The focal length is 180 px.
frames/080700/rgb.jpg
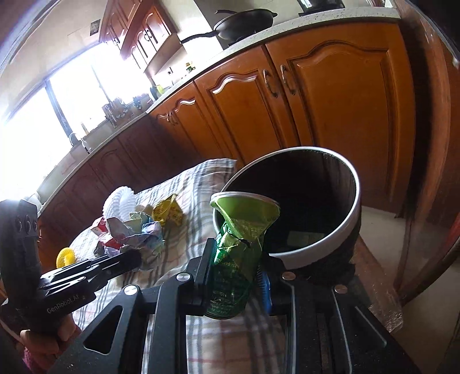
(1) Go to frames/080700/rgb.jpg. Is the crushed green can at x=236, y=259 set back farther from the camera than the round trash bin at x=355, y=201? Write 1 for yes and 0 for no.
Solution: 0
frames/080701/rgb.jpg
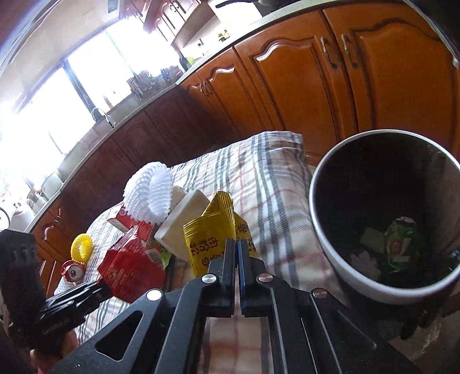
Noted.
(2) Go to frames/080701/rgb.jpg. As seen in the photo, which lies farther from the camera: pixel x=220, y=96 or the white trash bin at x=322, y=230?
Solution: Pixel x=220, y=96
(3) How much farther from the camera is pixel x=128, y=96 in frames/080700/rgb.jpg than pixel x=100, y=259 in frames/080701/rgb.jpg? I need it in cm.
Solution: 120.5 centimetres
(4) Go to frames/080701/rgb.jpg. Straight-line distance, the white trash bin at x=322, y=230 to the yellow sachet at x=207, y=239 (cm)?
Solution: Around 9.2 centimetres
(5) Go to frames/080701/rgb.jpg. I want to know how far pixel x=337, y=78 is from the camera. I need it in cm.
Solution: Around 39.6 centimetres
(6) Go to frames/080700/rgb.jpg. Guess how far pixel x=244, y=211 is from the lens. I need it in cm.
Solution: Around 9.7 centimetres
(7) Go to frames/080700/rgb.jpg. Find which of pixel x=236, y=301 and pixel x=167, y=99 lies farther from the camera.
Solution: Pixel x=167, y=99
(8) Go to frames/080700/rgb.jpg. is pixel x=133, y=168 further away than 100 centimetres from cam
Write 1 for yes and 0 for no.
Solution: 1
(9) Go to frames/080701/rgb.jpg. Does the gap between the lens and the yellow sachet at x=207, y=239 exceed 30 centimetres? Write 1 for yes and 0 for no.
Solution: 0
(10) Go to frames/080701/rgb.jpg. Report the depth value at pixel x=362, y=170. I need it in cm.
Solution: Around 19.2 centimetres
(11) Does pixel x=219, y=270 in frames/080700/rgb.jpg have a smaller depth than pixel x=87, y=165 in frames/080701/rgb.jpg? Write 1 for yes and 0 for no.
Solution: 1
